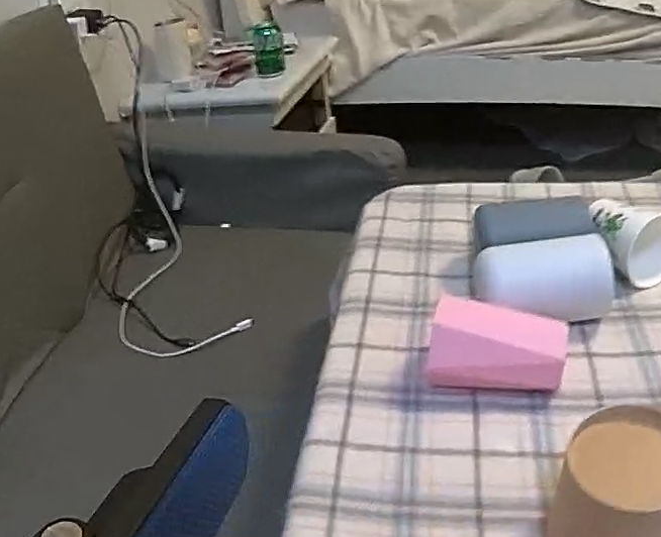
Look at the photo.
How much distance separates the camera from the spot at pixel (x=494, y=143)?
a: 92 cm b: 202 cm
b
Give me the range from the camera to the spot at pixel (x=341, y=251).
a: 180 cm b: 103 cm c: 59 cm
b
What's the distance from my viewpoint to the spot at pixel (x=215, y=229)?
a: 113 cm b: 170 cm
a
Which would the camera see as farther away: the spot at pixel (x=430, y=35) or the spot at pixel (x=393, y=341)?
a: the spot at pixel (x=430, y=35) b: the spot at pixel (x=393, y=341)
a
Which is further into the scene, the spot at pixel (x=379, y=367) or the spot at pixel (x=463, y=110)?
a: the spot at pixel (x=463, y=110) b: the spot at pixel (x=379, y=367)
a
How much distance lies between the spot at pixel (x=215, y=229) and the spot at pixel (x=341, y=251), point to point?
a: 16 cm b: 26 cm
b
